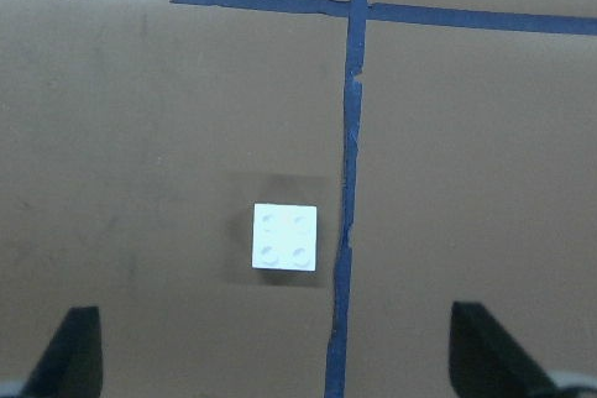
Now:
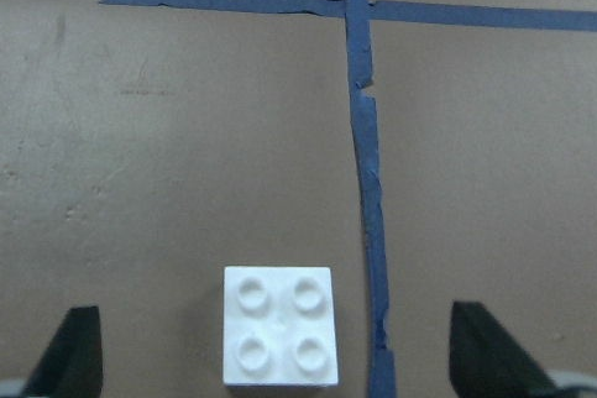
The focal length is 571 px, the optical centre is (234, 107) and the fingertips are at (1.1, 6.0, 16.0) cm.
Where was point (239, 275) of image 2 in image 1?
[262, 210]
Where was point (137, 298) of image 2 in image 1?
[201, 213]
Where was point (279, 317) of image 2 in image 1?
[284, 235]
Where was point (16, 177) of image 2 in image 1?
[124, 134]
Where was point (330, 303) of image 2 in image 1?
[314, 228]
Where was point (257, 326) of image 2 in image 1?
[271, 239]
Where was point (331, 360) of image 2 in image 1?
[312, 259]
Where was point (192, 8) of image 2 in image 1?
[237, 7]
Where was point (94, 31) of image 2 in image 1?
[167, 25]
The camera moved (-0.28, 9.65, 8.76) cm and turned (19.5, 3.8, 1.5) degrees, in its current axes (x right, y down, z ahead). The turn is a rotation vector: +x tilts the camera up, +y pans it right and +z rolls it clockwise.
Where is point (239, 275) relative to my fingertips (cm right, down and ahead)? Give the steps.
Same point in image 1: (262, 210)
Lens distortion: small
Corrected for the turn = (262, 210) rotated by (-19.5, -3.8, -1.5) degrees = (231, 432)
Parallax in y = 432 − 275 = 157 px
Pixels from centre = 432 − 107 = 325 px
Depth = (focal length × move down − pixels from centre × move ahead) ÷ parallax = (571 × 9.65 − 325 × 8.76) ÷ 157 = (5510.15 − 2847) ÷ 157 = 2663.15 ÷ 157 = 17.0 cm
Right of the camera = (x − centre x) × depth ÷ focal length = (239 − 234) × 17.0 ÷ 571 = 0.1 cm
Down from the camera = (y − centre y) × depth ÷ focal length = (275 − 107) × 17.0 ÷ 571 = 5.0 cm
From the fingertips = (right, down, depth) − fingertips = (0.1, 5.0, 17.0) − (1.1, 6.0, 16.0) = (-1.0, -1.0, 1.0) cm
Would the fingertips close on that exact spot? maybe
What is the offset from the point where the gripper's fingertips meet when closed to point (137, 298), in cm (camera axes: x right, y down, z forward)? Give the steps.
Same point in image 1: (201, 213)
Lens distortion: small
Corrected for the turn = (201, 213) rotated by (-19.5, -3.8, -1.5) degrees = (161, 440)
Parallax in y = 440 − 298 = 142 px
Pixels from centre = 440 − 107 = 333 px
Depth = (focal length × move down − pixels from centre × move ahead) ÷ parallax = (571 × 9.65 − 333 × 8.76) ÷ 142 = (5510.15 − 2917.08) ÷ 142 = 2593.07 ÷ 142 = 18.3 cm
Right of the camera = (x − centre x) × depth ÷ focal length = (137 − 234) × 18.3 ÷ 571 = -3.1 cm
Down from the camera = (y − centre y) × depth ÷ focal length = (298 − 107) × 18.3 ÷ 571 = 6.1 cm
From the fingertips = (right, down, depth) − fingertips = (-3.1, 6.1, 18.3) − (1.1, 6.0, 16.0) = (-4.2, 0.1, 2.3) cm
Would the fingertips close on that exact spot? no
